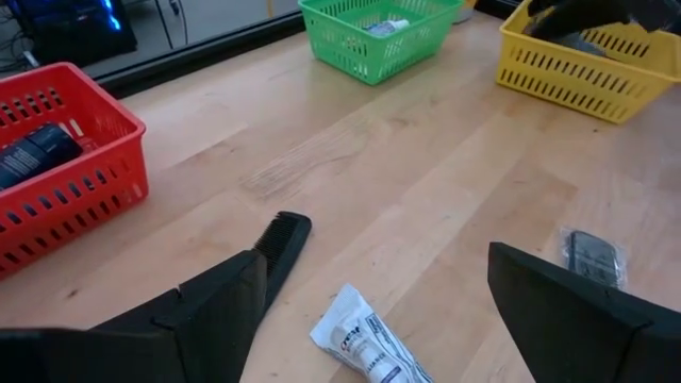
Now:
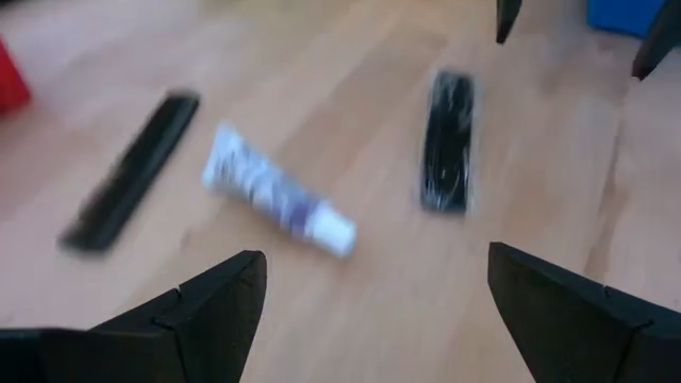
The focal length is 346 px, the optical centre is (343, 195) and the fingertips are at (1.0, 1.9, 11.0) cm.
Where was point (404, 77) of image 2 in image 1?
[531, 232]
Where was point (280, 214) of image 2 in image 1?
out of view
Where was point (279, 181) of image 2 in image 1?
[410, 371]
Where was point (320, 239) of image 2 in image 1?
out of view
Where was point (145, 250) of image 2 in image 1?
out of view
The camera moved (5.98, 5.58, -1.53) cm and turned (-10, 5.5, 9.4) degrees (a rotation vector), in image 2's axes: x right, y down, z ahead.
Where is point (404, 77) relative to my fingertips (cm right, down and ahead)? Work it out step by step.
Match in image 1: (531, 232)
Lens distortion: small
With the camera's turn undone = (531, 232) rotated by (10, -5.5, -9.4) degrees = (489, 144)
Parallax in x = 489 - 404 = 85 px
Pixels from centre = 489 - 343 = 146 px
Depth = (focal length · move right - pixels from centre · move ahead) / parallax = (346 · 5.98 - 146 · (-1.53)) / 85 = (2069.08 - (-223.38)) / 85 = 2292.46 / 85 = 27.0 cm
Right of the camera = (x - centre x) · depth / focal length = (404 - 343) · 27.0 / 346 = 4.8 cm
Down from the camera = (y - centre y) · depth / focal length = (77 - 195) · 27.0 / 346 = -9.2 cm
Offset = (right, down, depth) - fingertips = (4.8, -9.2, 27.0) - (1.0, 1.9, 11.0) = (3.8, -11.1, 16.0) cm
Would the fingertips close on that exact spot? no
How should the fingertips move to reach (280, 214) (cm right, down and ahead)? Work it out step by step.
Match in image 1: out of view, so can't triangulate
Depth by eye ≈ 17.5 cm
Right of the camera = (x - centre x) · depth / focal length = (280 - 343) · 17.5 / 346 = -3.2 cm
Down from the camera = (y - centre y) · depth / focal length = (214 - 195) · 17.5 / 346 = 1.0 cm
Offset = (right, down, depth) - fingertips = (-3.2, 1.0, 17.5) - (1.0, 1.9, 11.0) = (-4.2, -0.9, 6.5) cm
Would the fingertips close on that exact spot? no
